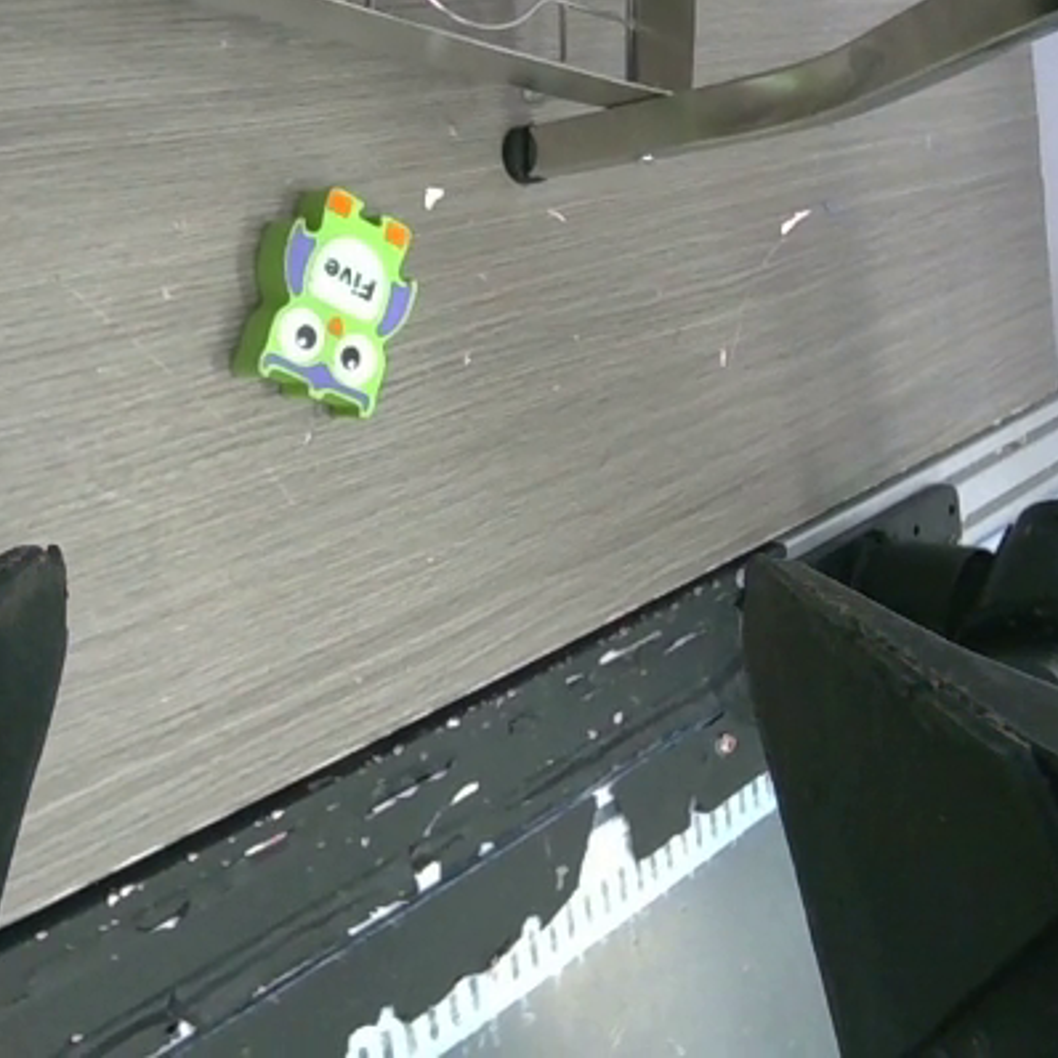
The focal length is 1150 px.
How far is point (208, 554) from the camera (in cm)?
38.1
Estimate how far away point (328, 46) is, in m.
0.404
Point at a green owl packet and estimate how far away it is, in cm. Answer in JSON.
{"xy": [330, 259], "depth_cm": 38.5}
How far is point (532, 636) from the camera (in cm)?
47.4
